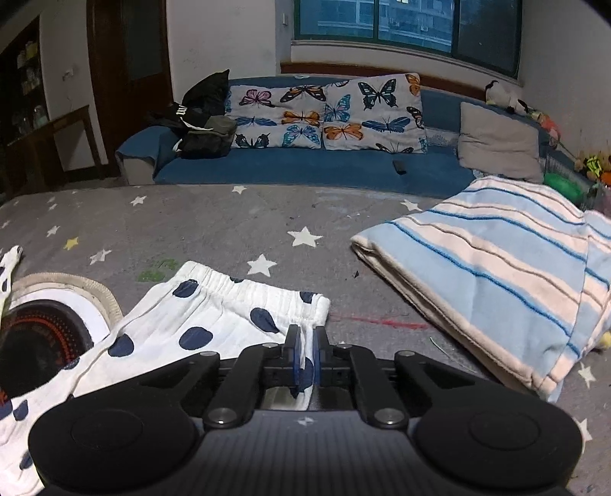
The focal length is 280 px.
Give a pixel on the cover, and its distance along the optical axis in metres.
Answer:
(214, 221), 0.276 metres

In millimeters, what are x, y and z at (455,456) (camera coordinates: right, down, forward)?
(29, 37, 39)

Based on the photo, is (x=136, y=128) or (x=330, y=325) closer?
(x=330, y=325)

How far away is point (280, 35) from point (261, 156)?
1.096m

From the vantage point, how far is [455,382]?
0.230ft

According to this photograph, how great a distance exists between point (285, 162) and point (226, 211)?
1.038 m

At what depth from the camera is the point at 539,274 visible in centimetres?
14.2

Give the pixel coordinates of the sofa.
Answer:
(313,168)

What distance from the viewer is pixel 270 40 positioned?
1.409 m

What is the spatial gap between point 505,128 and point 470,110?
0.260m

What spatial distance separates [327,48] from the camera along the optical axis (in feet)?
5.800

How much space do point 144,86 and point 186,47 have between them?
23.62 inches

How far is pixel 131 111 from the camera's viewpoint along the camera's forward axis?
74.46 inches

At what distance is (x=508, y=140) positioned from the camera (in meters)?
1.293

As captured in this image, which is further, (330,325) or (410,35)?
(410,35)

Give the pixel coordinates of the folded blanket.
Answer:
[497, 274]

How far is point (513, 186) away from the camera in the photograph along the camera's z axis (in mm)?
226

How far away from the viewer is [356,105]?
1403 millimetres

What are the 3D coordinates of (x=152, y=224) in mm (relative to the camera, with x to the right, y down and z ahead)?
(-166, -42, 276)

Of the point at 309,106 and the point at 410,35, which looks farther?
the point at 410,35
